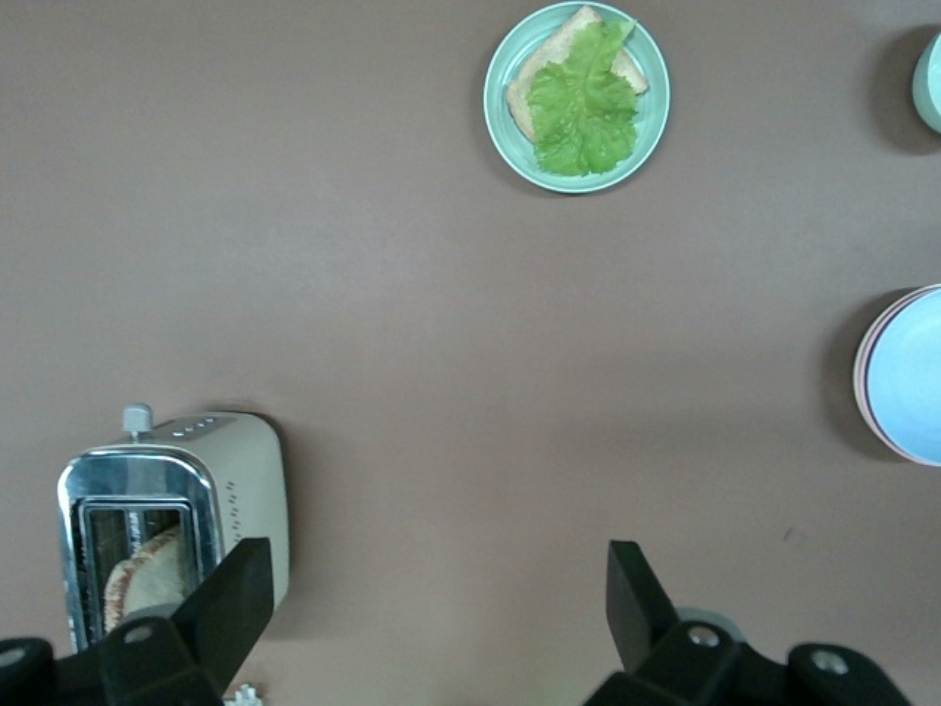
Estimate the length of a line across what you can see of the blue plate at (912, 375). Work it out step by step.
Actual span: about 15.9 cm
Opposite edges: (903, 309), (903, 453)
Span in pixels = 453 - 309 = 144 px
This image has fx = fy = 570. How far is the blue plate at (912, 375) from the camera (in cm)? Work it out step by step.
Depth = focal length * actual span / span in pixels = 570 * 15.9 / 144 = 62.9 cm
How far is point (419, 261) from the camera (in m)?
0.66
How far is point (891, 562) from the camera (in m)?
0.68
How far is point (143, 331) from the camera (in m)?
0.68
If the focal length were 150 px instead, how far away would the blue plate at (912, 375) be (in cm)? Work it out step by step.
Depth = focal length * actual span / span in pixels = 150 * 15.9 / 144 = 16.6 cm
